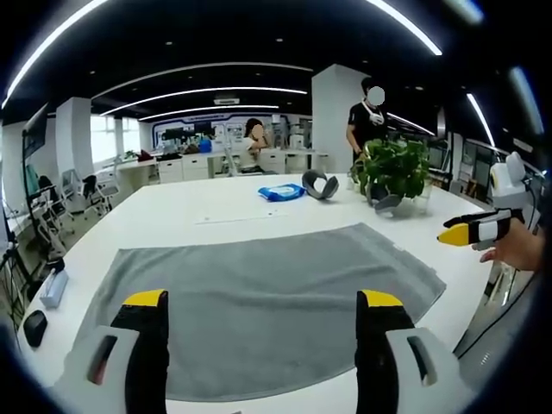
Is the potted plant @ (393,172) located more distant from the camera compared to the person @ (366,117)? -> No.
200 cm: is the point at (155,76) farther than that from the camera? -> Yes.
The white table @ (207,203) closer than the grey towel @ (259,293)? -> No.
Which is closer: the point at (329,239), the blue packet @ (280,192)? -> The point at (329,239).
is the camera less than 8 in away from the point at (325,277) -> No.
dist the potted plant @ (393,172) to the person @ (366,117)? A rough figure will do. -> Roughly 46 in.
